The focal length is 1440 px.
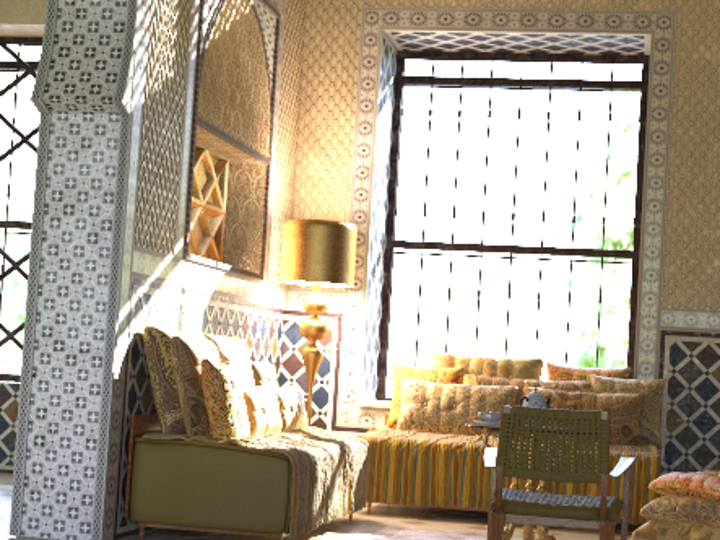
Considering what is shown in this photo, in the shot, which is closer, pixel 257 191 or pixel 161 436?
pixel 161 436

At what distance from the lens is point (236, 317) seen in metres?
13.5

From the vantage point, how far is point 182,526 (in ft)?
34.9

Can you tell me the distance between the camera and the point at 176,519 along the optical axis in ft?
34.7

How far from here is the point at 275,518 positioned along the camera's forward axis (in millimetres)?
10422

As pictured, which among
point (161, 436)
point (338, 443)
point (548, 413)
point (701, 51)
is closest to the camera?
point (548, 413)

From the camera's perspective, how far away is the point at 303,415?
12808mm

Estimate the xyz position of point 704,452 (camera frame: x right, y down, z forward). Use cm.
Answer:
(345, 183, 1434)

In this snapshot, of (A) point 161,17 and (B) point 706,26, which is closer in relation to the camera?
(A) point 161,17

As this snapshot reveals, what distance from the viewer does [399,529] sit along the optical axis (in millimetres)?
12435

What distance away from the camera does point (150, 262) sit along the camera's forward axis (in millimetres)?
11094

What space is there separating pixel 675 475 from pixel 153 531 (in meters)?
4.45

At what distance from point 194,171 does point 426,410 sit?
11.0 feet

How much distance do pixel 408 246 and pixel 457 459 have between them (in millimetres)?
3318

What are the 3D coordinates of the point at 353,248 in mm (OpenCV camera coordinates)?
(-63, -217, 14350)

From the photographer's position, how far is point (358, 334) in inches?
595

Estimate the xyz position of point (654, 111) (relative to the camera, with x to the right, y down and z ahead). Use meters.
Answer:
(3.01, -1.62, 14.70)

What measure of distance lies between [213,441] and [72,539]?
4.00ft

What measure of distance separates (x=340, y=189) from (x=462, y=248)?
1615mm

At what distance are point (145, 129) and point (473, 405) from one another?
4800 millimetres

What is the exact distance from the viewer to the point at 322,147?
15362 millimetres

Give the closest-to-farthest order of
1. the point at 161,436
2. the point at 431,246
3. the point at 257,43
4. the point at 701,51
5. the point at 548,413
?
the point at 548,413 → the point at 161,436 → the point at 257,43 → the point at 701,51 → the point at 431,246

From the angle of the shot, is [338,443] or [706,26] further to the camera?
[706,26]
